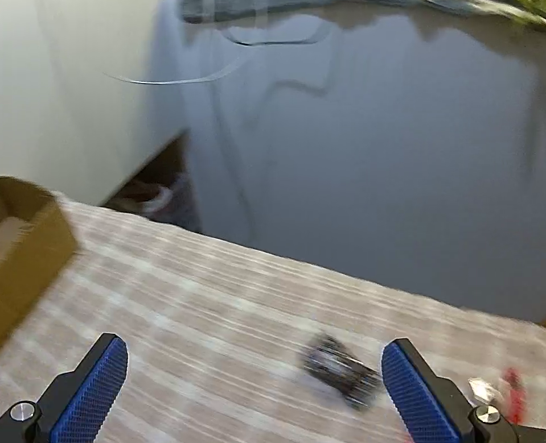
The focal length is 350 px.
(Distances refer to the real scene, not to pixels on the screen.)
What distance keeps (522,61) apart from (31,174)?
2.537 ft

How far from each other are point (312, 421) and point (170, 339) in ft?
0.38

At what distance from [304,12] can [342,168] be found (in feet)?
1.02

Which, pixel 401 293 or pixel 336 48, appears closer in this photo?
pixel 401 293

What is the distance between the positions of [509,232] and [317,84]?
47.9 cm

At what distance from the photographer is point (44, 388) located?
0.658 ft

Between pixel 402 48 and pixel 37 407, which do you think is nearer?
pixel 37 407

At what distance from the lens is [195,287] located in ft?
0.89

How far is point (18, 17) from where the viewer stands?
1.057 ft

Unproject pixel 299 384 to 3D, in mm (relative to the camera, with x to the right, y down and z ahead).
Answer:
(18, 104, 206)

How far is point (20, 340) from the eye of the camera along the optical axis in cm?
23.1

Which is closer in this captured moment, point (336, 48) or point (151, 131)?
point (336, 48)

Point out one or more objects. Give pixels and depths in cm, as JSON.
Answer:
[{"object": "dark packet", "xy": [341, 369], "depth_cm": 20.4}, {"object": "red wrapper", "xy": [513, 392], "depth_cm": 16.9}]

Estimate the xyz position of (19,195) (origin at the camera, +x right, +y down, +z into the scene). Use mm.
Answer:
(-286, -35, 323)

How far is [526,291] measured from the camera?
0.66 m

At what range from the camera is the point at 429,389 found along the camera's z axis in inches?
3.04

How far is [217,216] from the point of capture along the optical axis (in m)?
0.93

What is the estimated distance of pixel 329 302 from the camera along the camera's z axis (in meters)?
0.25
